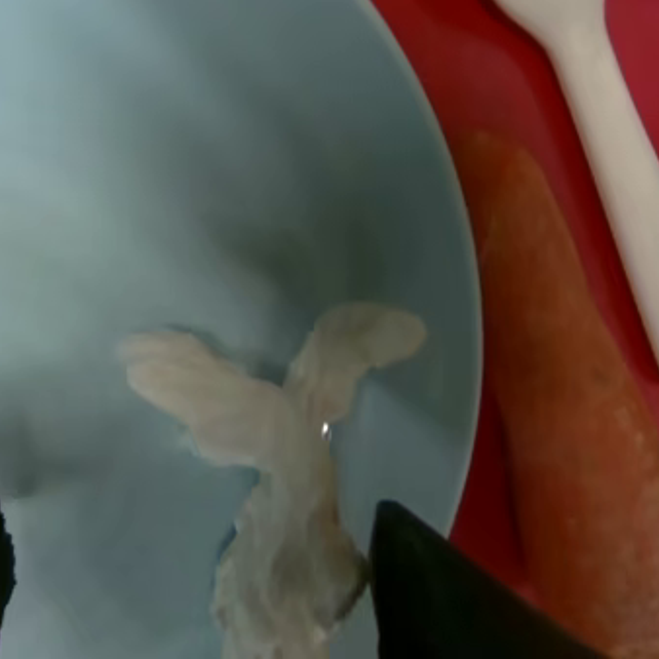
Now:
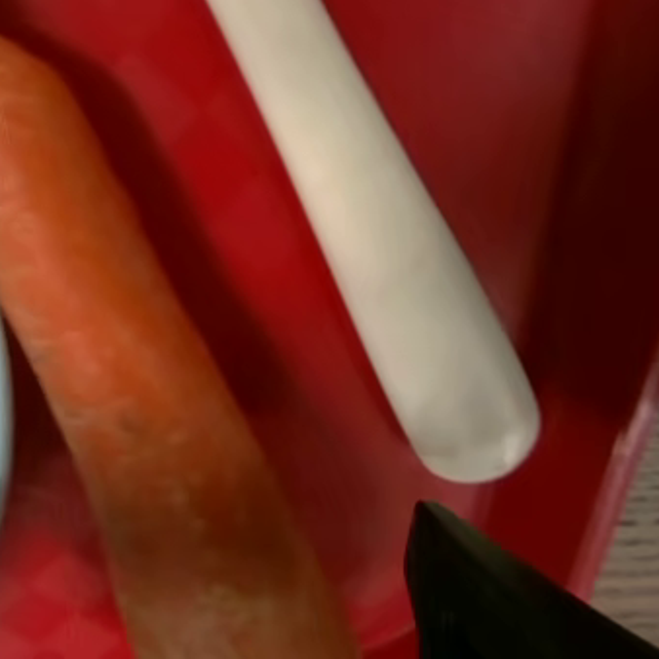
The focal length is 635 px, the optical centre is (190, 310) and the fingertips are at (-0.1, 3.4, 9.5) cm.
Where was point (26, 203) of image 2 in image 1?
[549, 238]
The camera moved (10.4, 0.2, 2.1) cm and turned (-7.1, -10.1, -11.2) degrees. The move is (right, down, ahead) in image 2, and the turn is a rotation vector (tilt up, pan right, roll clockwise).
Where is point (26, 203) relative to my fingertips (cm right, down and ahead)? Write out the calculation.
In image 1: (549, 238)
Lens distortion: small
Corrected for the turn = (549, 238) rotated by (7.1, 10.1, 11.2) degrees = (739, 237)
Parallax in x = 739 - 26 = 713 px
Pixels from centre = 739 - 190 = 549 px
Depth = (focal length * move right - pixels from centre * move ahead) / parallax = (635 * 10.4 - 549 * 2.1) / 713 = (6604 - 1152.9) / 713 = 5451.1 / 713 = 7.6 cm
Right of the camera = (x - centre x) * depth / focal length = (26 - 190) * 7.6 / 635 = -2.0 cm
Down from the camera = (y - centre y) * depth / focal length = (203 - 310) * 7.6 / 635 = -1.3 cm
Offset = (right, down, depth) - fingertips = (-2.0, -1.3, 7.6) - (-0.1, 3.4, 9.5) = (-1.9, -4.7, -1.9) cm
Between the fingers? no
